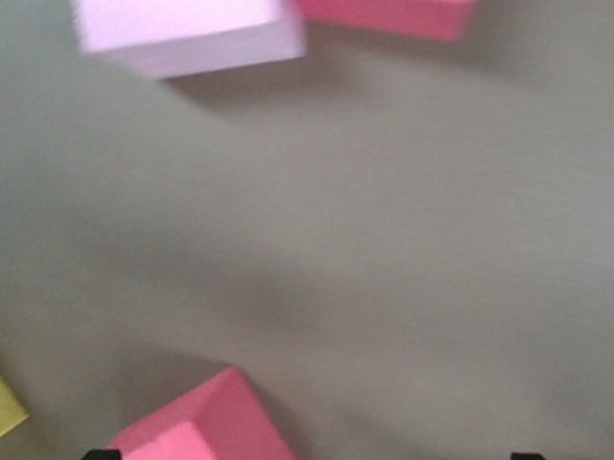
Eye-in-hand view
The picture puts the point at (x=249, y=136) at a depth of 10.3in.
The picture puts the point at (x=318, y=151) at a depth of 10.2in.
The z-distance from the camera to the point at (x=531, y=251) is 9.9in.
